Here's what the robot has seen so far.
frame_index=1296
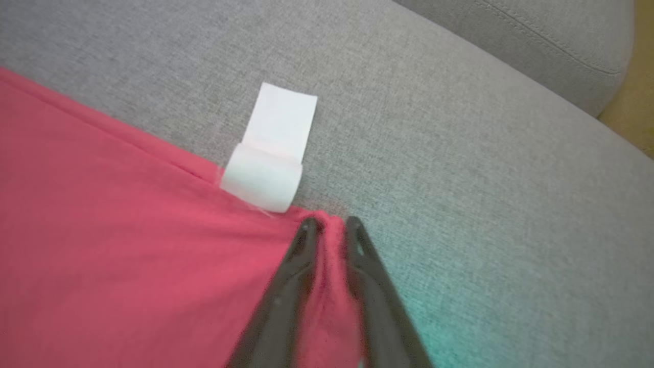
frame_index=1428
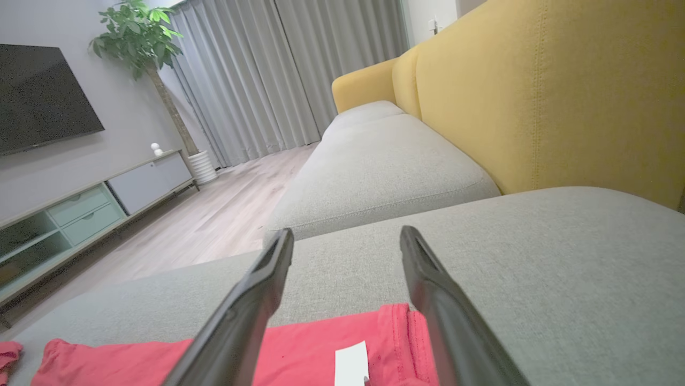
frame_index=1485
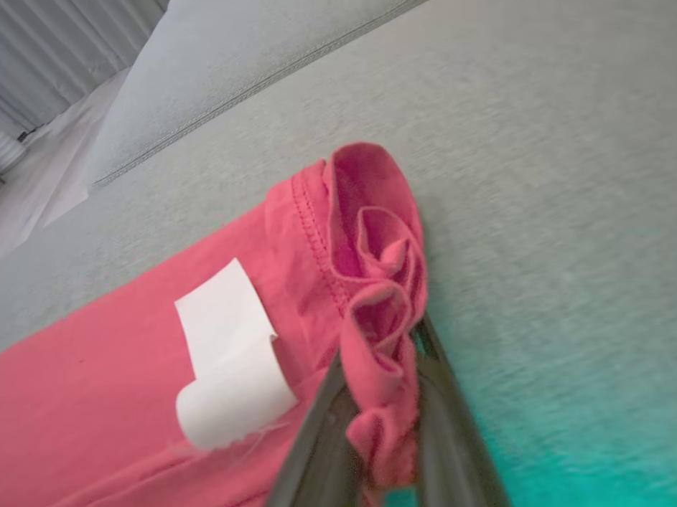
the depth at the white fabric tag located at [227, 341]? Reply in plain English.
The distance from the camera to the white fabric tag located at [227, 341] is 10.4 centimeters.

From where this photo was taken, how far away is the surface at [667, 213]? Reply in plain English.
The surface at [667, 213] lies at roughly 8.7 centimeters from the camera.

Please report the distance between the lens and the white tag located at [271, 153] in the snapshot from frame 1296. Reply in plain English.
The distance between the camera and the white tag located at [271, 153] in the snapshot from frame 1296 comes out to 9.9 centimeters.

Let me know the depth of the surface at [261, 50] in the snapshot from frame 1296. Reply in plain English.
From where the picture was taken, the surface at [261, 50] in the snapshot from frame 1296 is about 11.7 centimeters away.

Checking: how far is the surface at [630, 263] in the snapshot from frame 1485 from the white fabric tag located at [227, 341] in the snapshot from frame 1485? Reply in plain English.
Measured in 3D, the distance from the surface at [630, 263] in the snapshot from frame 1485 to the white fabric tag located at [227, 341] in the snapshot from frame 1485 is 11.3 centimeters.

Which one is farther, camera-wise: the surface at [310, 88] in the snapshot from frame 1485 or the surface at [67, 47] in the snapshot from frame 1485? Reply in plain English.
Between the surface at [310, 88] in the snapshot from frame 1485 and the surface at [67, 47] in the snapshot from frame 1485, the greater distance from the camera belongs to the surface at [67, 47] in the snapshot from frame 1485.

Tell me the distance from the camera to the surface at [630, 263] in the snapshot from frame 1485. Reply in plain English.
The surface at [630, 263] in the snapshot from frame 1485 appears at a camera distance of 8.4 centimeters.

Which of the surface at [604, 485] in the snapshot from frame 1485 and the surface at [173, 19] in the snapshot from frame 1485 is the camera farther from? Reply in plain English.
Ranking the surface at [604, 485] in the snapshot from frame 1485 and the surface at [173, 19] in the snapshot from frame 1485 by depth, the farther comes out as the surface at [173, 19] in the snapshot from frame 1485.

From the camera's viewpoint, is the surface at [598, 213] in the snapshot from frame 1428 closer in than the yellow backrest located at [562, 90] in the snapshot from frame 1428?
yes

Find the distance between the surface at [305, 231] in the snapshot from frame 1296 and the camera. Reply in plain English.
Seen from the camera, the surface at [305, 231] in the snapshot from frame 1296 lies at a depth of 9.0 centimeters.

